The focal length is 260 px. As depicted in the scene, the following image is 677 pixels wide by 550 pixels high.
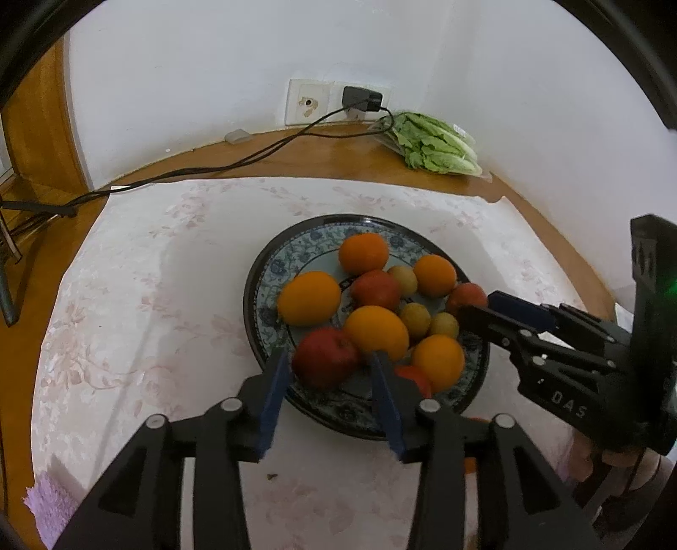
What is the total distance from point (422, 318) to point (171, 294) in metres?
0.17

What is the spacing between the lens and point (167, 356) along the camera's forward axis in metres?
0.13

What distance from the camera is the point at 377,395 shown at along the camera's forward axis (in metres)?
0.10

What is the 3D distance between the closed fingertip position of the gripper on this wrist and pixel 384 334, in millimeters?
33

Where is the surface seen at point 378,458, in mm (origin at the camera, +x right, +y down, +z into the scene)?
(29, 96, 122)

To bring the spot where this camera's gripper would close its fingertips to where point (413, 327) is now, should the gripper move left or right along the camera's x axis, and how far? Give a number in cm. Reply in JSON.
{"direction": "right", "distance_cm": 5.3}

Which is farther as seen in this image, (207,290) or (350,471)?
(207,290)

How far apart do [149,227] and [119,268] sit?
52 mm

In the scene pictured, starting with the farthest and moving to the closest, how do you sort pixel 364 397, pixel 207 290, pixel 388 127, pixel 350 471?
1. pixel 388 127
2. pixel 207 290
3. pixel 364 397
4. pixel 350 471

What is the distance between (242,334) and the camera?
15.4cm

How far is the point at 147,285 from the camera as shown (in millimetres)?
159

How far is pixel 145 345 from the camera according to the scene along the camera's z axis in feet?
0.44

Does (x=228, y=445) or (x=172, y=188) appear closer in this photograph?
(x=228, y=445)

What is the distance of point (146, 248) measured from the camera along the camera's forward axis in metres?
0.18

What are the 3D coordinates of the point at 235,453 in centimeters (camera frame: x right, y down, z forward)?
(-2.6, 4.7, 6.0)

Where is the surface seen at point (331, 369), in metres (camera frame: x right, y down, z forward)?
(0.002, 0.037, 0.115)

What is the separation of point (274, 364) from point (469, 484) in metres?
0.15

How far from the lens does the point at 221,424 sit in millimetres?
66

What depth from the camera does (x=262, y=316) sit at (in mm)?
150

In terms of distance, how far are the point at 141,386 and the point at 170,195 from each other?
20.2 centimetres

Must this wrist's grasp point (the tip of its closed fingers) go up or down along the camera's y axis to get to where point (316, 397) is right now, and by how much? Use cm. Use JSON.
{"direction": "down", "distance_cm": 2.2}

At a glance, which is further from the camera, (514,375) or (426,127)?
(426,127)

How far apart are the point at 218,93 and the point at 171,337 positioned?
34.1cm

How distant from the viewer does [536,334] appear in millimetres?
111

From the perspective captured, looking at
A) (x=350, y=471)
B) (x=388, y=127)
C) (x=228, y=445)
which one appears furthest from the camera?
(x=388, y=127)

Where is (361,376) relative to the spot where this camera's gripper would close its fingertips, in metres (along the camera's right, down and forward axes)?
(0.020, 0.017, 0.017)

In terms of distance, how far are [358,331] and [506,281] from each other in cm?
20.9
